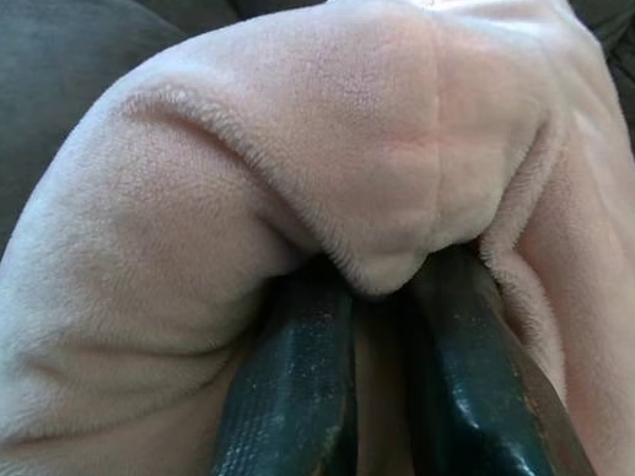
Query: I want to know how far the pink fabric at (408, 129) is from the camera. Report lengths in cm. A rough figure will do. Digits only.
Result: 7
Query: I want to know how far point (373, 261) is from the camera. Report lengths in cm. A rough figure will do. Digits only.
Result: 7
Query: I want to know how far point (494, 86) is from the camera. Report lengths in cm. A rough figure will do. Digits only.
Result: 7
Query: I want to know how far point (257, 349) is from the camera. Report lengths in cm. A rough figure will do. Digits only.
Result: 7
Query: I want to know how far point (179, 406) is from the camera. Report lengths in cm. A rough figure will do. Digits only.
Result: 8
